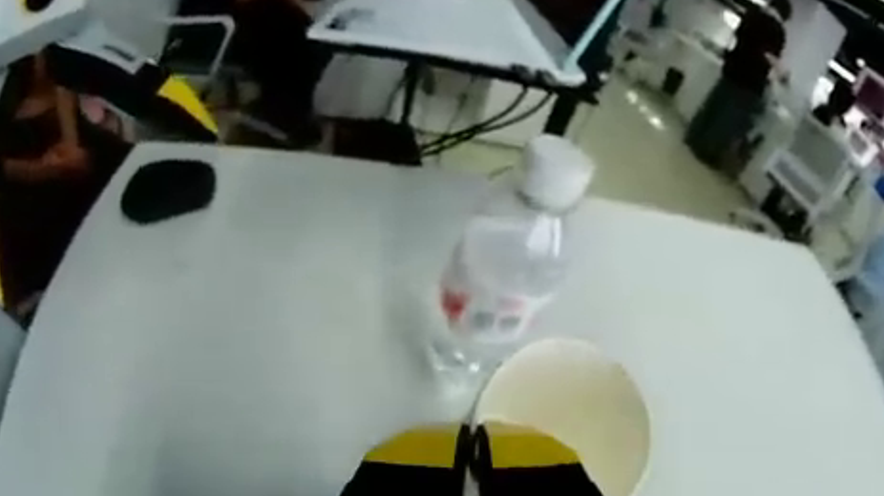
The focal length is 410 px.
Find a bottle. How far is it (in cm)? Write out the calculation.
Position in the image: (508, 262)
Opposite edges: (462, 235), (559, 284)
Apparent span = sqrt((559 - 462)^2 + (284 - 235)^2) = 109 px
Real span ≈ 5.5 cm
Distance from the camera = focal length * real span / apparent span = 410 * 5.5 / 109 = 20.7 cm
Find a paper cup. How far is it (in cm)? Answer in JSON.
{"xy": [558, 386], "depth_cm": 13.7}
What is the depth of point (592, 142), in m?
2.50
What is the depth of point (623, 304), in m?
0.37
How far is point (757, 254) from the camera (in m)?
0.54
